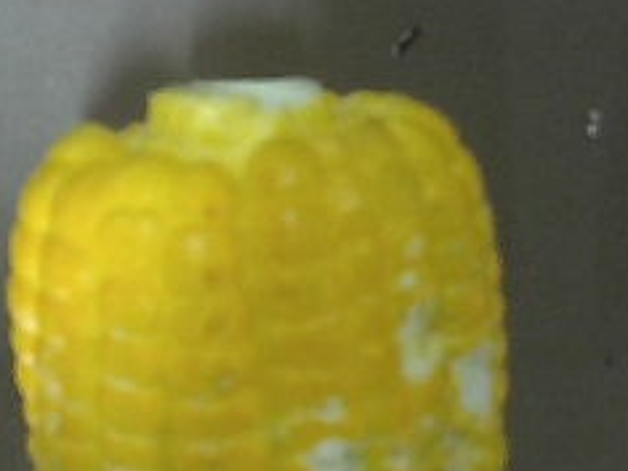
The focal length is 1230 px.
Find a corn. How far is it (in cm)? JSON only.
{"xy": [259, 333], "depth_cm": 11.3}
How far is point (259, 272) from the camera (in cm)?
11.3
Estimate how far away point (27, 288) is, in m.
0.125
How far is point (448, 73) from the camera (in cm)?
15.2
